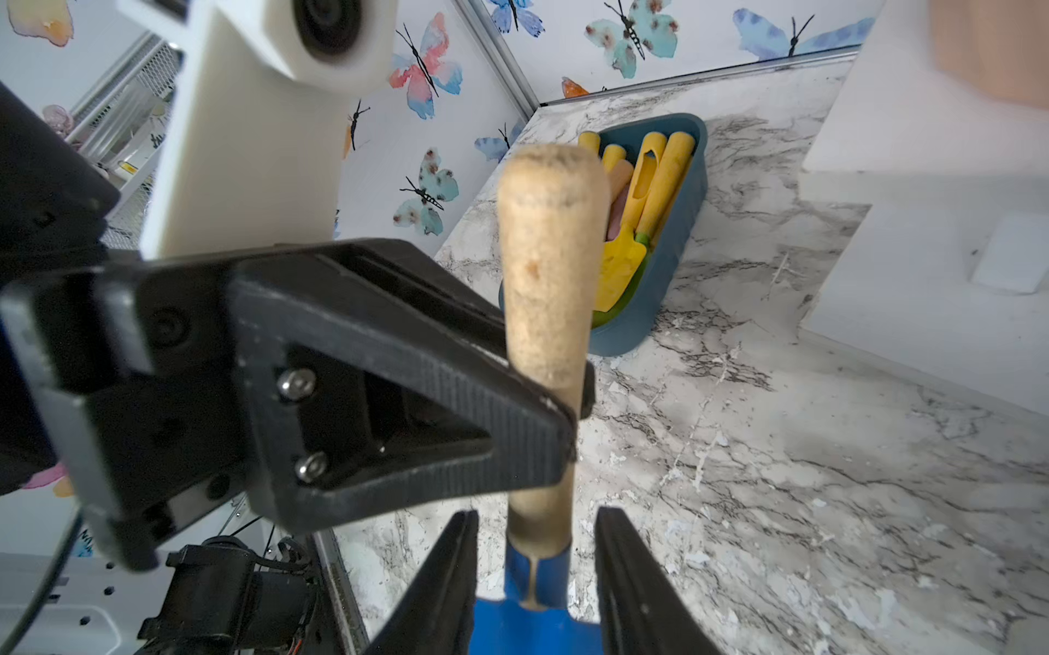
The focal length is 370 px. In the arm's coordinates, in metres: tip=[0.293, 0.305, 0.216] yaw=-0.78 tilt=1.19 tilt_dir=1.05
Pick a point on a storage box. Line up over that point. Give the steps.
Storage box: pixel (675, 255)
Going straight down, the gripper lands at: (704, 592)
Error right in the image ≈ 0.044 m, after correcting for the viewing angle (in raw pixels, the point is left of the landing spot)
Error up in the image ≈ 0.242 m
Image right, in the arm's axes = (cos(yaw), sin(yaw)) = (cos(-0.78), sin(-0.78)) = (0.711, -0.703)
Image up, in the arm's axes = (-sin(yaw), cos(yaw)) = (0.703, 0.711)
Move = error right * image right + error up * image up = 0.044 * (0.711, -0.703) + 0.242 * (0.703, 0.711) = (0.201, 0.141) m
Goal = tip + move = (0.293, 0.305) + (0.201, 0.141) = (0.494, 0.446) m
Distance to move = sqrt(0.201^2 + 0.141^2) = 0.246 m
Lined up before the move (within 0.02 m)? 0.246 >= 0.02, so no
